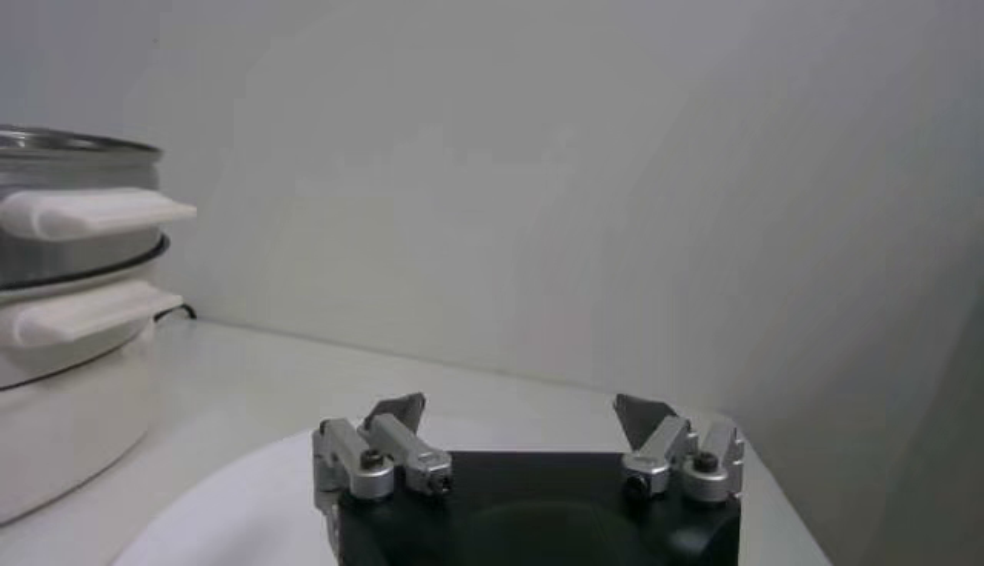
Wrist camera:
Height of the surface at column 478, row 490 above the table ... 175 millimeters.
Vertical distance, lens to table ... 255 millimeters.
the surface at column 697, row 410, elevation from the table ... 0 millimeters.
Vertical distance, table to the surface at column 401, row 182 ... 206 millimeters.
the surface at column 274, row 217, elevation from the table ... 145 millimeters.
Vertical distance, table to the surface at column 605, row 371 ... 22 millimeters.
